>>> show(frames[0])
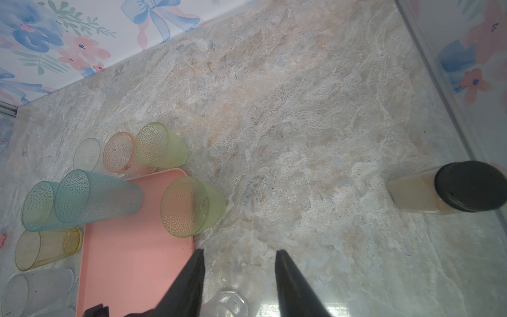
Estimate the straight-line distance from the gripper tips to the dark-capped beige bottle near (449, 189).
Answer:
I'd put it at 8.2 in.
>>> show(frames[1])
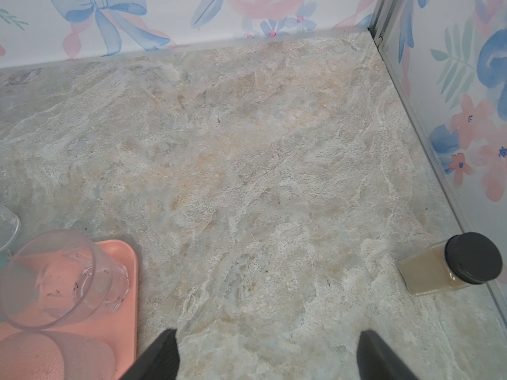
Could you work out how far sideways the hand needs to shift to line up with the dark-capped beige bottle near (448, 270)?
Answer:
Around 6.7 in right.
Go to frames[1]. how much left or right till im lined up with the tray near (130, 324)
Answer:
That's 6.2 in left.
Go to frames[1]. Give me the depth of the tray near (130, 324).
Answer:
11.9 in, roughly.
